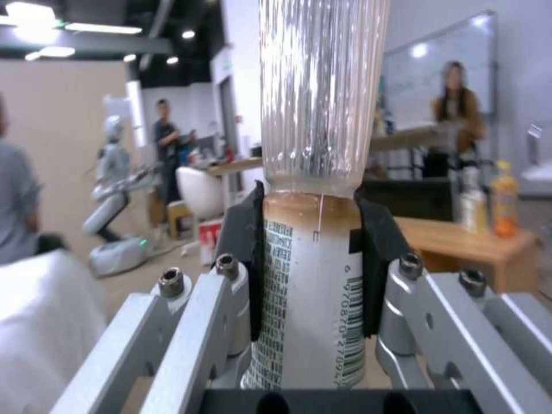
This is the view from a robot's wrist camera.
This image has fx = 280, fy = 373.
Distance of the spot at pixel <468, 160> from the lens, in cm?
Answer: Looking through the camera, the spot at pixel <468, 160> is about 283.9 cm away.
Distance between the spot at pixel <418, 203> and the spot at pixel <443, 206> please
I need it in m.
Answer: A straight line from the spot at pixel <418, 203> to the spot at pixel <443, 206> would be 0.124 m long.
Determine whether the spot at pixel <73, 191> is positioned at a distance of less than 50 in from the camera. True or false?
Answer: false
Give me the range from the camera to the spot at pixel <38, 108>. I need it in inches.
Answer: From the viewpoint of this photo, the spot at pixel <38, 108> is 112.1 in away.
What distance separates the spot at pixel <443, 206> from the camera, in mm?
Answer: The spot at pixel <443, 206> is at a depth of 1302 mm.
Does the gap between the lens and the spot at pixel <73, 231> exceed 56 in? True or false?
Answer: true
